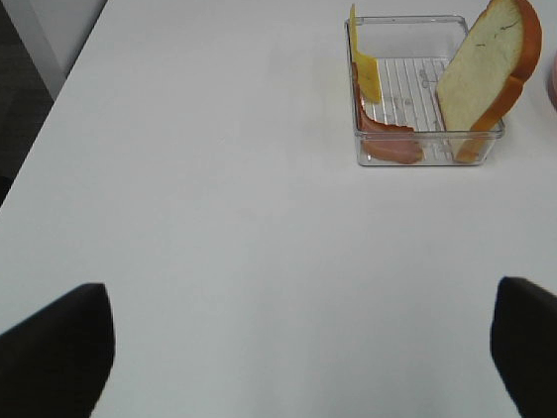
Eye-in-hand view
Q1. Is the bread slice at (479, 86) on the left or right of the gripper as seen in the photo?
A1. right

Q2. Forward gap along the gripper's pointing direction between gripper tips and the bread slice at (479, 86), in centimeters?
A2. 34.5 cm

